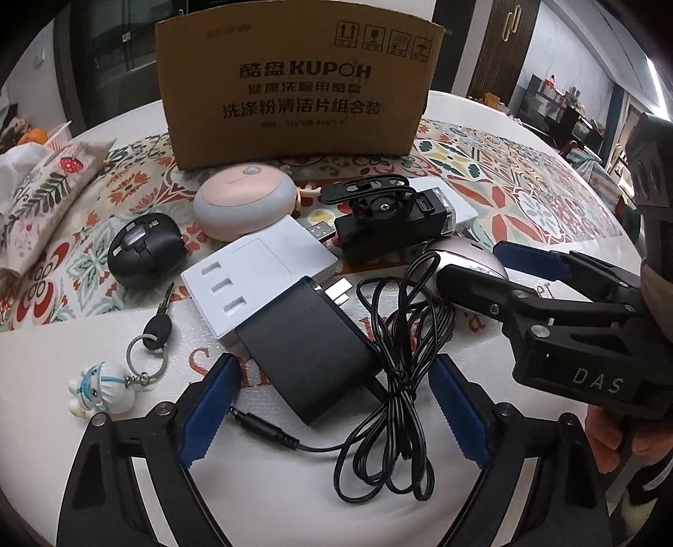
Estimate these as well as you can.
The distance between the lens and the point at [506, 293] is 9 centimeters.
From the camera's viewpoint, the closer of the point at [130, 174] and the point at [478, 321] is the point at [478, 321].
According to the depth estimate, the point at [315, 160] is 22 centimeters from the camera.
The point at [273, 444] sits 10 centimeters from the camera.
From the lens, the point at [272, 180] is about 15 centimeters away.
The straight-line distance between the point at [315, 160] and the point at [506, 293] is 20 centimeters.
